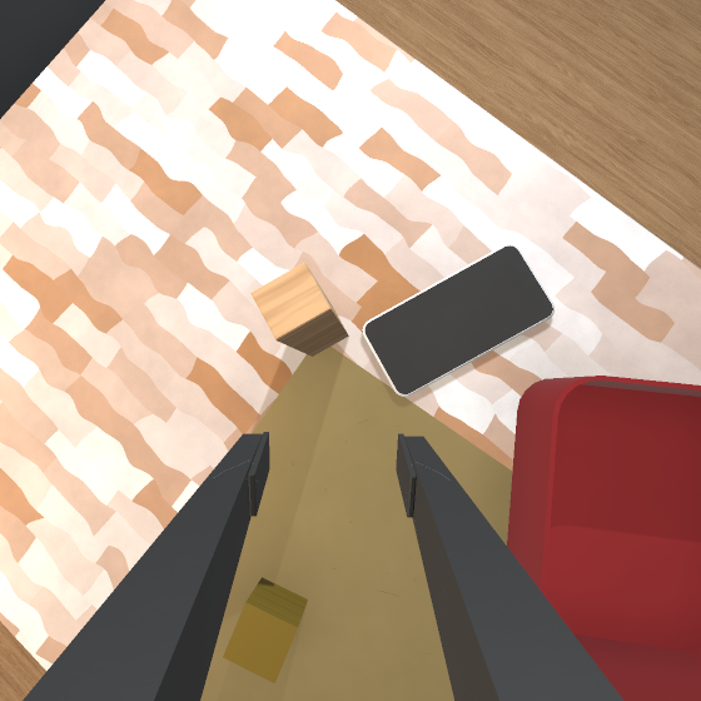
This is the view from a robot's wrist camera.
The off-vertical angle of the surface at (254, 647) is 90 deg.
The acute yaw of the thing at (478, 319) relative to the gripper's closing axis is 30 deg.
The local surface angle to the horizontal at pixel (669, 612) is 0 deg.
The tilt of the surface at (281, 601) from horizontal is 90 deg.
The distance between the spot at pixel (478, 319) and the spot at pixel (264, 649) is 31 cm.
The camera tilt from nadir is 7 deg.
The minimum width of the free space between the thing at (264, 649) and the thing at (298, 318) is 20 cm.
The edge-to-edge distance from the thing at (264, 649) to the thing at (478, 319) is 19 cm.
